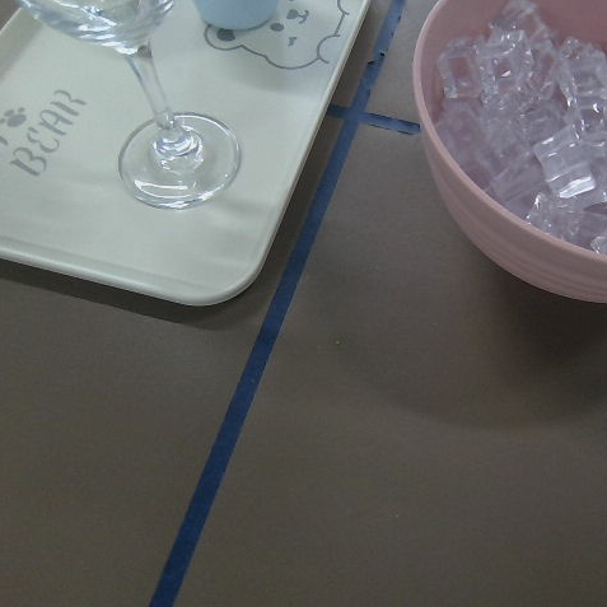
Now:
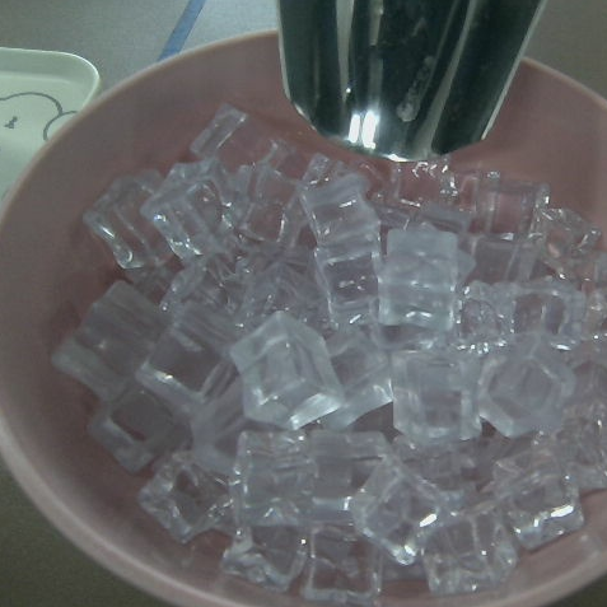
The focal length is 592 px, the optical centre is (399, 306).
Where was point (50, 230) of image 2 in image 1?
[431, 64]
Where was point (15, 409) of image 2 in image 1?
[444, 151]
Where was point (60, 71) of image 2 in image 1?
out of view
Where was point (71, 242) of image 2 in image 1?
[435, 74]
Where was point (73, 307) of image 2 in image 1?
[435, 113]
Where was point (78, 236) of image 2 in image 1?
[437, 71]
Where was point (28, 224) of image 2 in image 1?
[427, 57]
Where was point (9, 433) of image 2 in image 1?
[452, 158]
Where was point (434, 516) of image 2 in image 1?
out of view
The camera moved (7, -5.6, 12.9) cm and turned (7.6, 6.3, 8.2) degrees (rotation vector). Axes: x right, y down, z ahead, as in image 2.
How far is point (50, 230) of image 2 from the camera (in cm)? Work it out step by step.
Match in image 1: (431, 64)
Lens distortion: small
With the camera's turn undone = (431, 64) rotated by (-7.6, -6.3, -8.2) degrees = (338, 153)
Shift in x = 338 − 50 = 288 px
Pixels from centre = 338 − 399 = -61 px
Depth = (focal length × move right − pixels from centre × move ahead) / shift = (592 × 7 − (-61) × 12.9) / 288 = (4144 − (-786.9)) / 288 = 4930.9 / 288 = 17.1 cm
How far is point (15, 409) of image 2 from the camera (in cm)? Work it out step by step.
Match in image 1: (444, 151)
Lens distortion: small
With the camera's turn undone = (444, 151) rotated by (-7.6, -6.3, -8.2) degrees = (362, 232)
Shift in x = 362 − 15 = 347 px
Pixels from centre = 362 − 399 = -37 px
Depth = (focal length × move right − pixels from centre × move ahead) / shift = (592 × 7 − (-37) × 12.9) / 347 = (4144 − (-477.3)) / 347 = 4621.3 / 347 = 13.3 cm
